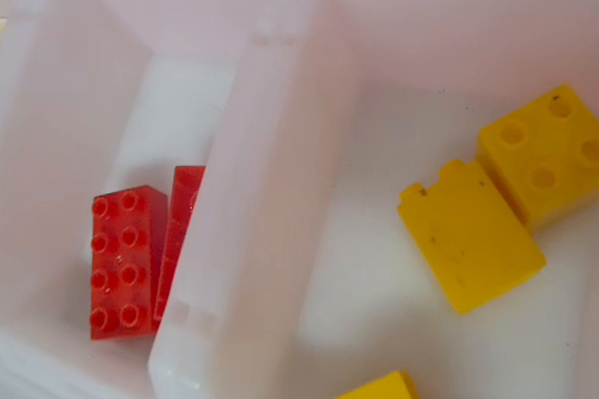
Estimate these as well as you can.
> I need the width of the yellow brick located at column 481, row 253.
1.3 inches.
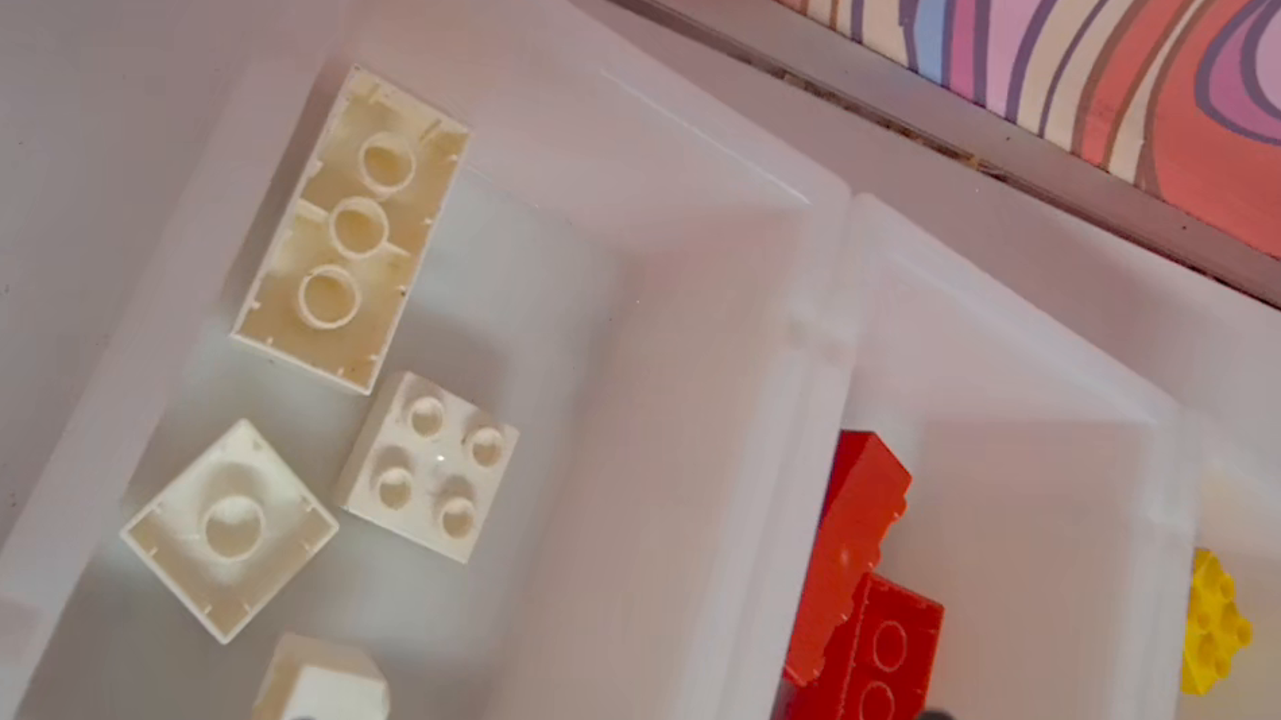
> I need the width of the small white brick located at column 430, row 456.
1.3 inches.
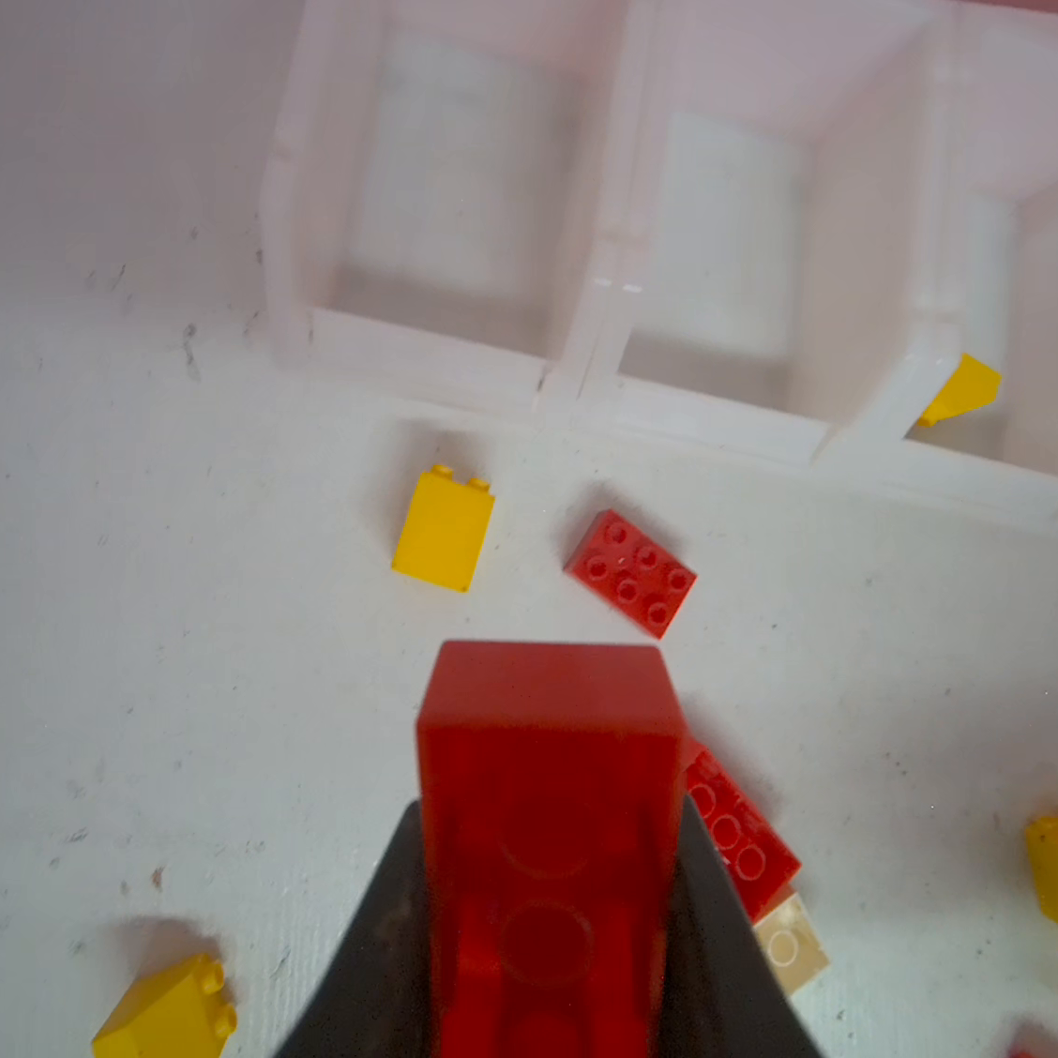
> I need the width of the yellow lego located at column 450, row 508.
1.2 inches.
